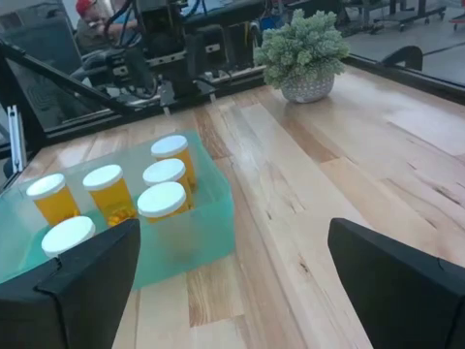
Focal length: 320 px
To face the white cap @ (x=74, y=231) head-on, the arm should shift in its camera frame down.
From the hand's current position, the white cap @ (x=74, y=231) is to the left.
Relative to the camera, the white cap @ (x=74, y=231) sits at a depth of 10.5in.
